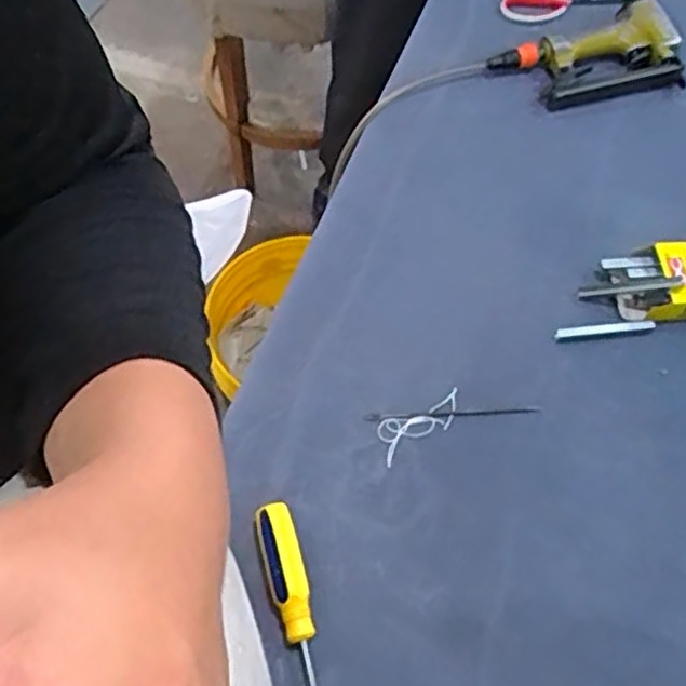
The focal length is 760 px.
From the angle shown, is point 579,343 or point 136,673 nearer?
point 136,673

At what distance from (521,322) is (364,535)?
27.3cm

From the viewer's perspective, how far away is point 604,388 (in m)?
0.757

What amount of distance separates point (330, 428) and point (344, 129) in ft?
2.854

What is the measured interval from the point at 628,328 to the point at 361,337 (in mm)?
275

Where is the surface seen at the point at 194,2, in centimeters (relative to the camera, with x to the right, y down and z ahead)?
(-27.8, -64.1, 143.0)

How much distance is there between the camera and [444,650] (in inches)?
24.84

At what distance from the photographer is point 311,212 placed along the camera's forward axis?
1.821 metres

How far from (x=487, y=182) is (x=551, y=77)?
0.188m

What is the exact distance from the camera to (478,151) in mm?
924

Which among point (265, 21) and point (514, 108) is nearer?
point (514, 108)

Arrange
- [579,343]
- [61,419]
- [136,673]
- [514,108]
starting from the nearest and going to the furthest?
[136,673]
[61,419]
[579,343]
[514,108]

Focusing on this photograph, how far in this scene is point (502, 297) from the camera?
79.6cm

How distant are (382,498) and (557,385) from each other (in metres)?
0.212

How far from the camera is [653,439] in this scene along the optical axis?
733 millimetres

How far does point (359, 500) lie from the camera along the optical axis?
27.18 inches

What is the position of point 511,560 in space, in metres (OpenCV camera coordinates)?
(0.149, 0.191, 0.673)

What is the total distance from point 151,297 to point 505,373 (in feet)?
1.708

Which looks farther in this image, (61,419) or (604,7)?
(604,7)

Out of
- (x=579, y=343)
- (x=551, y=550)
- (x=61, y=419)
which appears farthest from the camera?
(x=579, y=343)

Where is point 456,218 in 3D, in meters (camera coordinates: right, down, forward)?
(0.127, -0.139, 0.846)

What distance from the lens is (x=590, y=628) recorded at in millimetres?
642

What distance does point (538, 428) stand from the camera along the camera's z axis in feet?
2.423
